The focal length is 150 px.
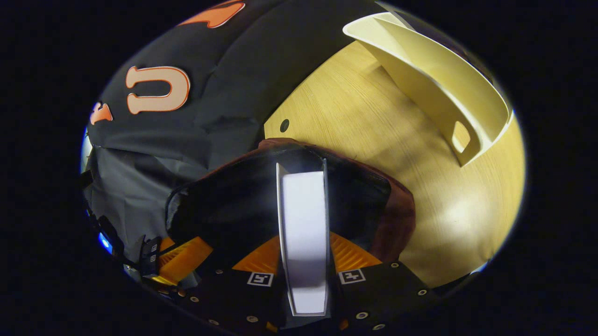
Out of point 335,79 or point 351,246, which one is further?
point 335,79

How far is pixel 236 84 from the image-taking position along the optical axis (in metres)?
0.38

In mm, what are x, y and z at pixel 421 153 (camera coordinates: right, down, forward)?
(212, -34, 198)

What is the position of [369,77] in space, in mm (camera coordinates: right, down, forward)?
(176, -271, 280)

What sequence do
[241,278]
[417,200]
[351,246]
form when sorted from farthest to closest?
[417,200], [351,246], [241,278]

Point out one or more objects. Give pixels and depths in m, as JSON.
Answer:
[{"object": "white book", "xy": [302, 210], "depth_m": 0.112}]

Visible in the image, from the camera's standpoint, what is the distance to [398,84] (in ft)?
0.68

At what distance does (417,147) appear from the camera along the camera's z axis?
20.3 centimetres

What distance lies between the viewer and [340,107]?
1.151 feet

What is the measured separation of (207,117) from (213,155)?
20.3cm

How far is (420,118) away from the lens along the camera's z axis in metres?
0.20

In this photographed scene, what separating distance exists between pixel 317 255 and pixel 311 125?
40.2 cm

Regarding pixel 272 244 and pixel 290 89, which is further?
pixel 290 89

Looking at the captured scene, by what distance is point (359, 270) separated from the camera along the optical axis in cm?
6.6

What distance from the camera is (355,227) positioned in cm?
23.6

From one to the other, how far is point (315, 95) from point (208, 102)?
385 mm

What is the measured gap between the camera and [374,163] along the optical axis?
0.891 feet

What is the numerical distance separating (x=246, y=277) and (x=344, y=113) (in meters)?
0.39
